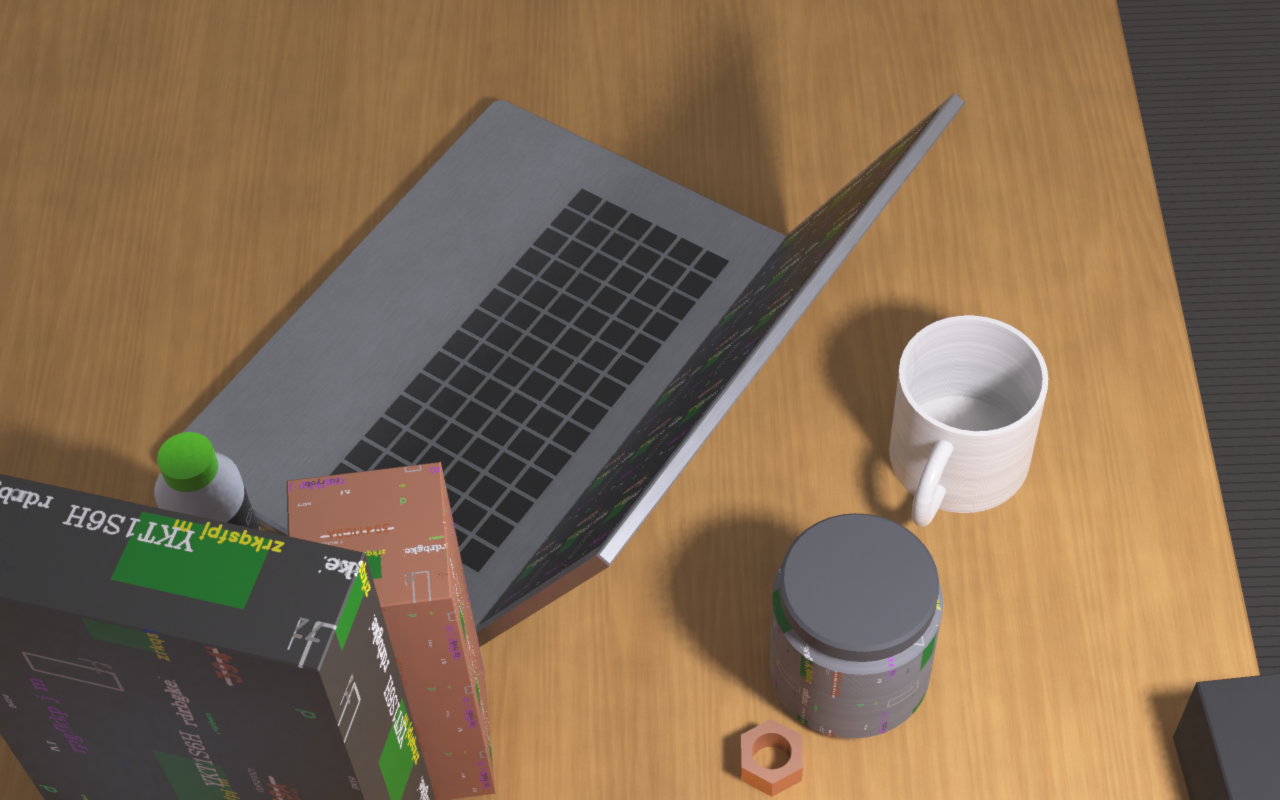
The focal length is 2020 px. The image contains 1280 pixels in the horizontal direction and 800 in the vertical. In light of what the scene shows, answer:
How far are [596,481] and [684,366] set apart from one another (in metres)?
0.101

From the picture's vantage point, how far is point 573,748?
108.0cm

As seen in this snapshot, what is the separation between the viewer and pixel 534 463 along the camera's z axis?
1169 millimetres

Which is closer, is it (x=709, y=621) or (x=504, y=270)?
(x=709, y=621)

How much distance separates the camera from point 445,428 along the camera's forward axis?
118.6cm

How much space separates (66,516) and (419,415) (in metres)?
0.380

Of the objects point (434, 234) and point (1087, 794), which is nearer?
point (1087, 794)

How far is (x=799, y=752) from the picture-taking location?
105.6cm

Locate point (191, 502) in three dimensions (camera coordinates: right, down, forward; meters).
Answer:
(-0.240, 0.055, 1.081)

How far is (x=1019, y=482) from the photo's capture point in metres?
1.156

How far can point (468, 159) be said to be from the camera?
1.306 meters

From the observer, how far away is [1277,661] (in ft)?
6.927

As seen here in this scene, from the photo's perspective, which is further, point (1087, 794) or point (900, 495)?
point (900, 495)

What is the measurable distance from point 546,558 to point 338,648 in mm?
271

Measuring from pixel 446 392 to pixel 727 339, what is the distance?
7.42 inches

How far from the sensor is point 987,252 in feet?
4.145

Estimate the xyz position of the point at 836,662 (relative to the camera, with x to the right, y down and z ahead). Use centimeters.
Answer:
(9.9, 13.2, 101.1)
